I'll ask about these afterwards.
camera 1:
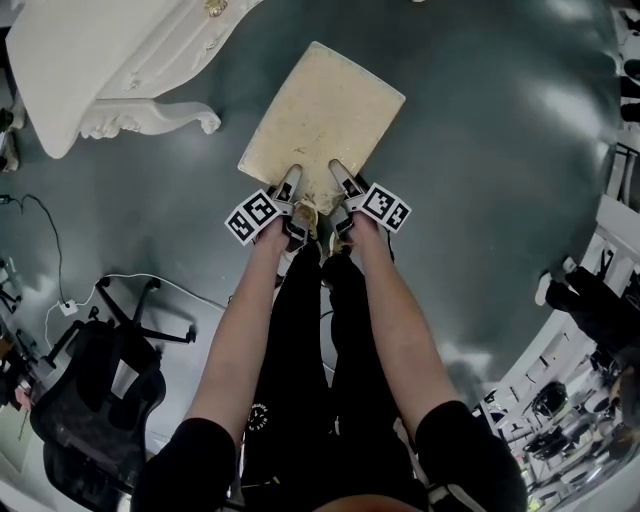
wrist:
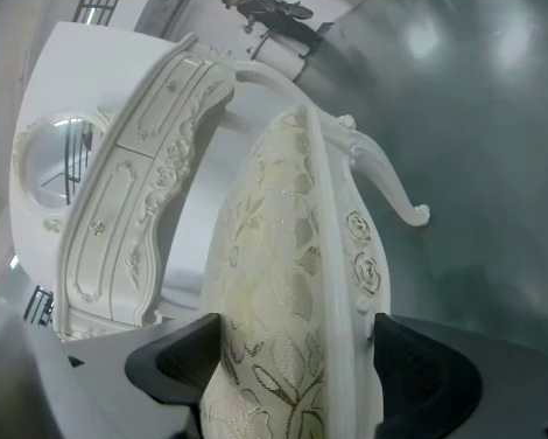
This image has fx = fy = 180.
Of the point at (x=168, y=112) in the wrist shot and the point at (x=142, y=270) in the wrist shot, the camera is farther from the point at (x=168, y=112) in the wrist shot.
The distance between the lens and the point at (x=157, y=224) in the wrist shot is 0.398 metres.
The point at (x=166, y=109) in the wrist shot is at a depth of 0.414 metres.
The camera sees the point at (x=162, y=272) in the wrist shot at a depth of 0.394 metres.
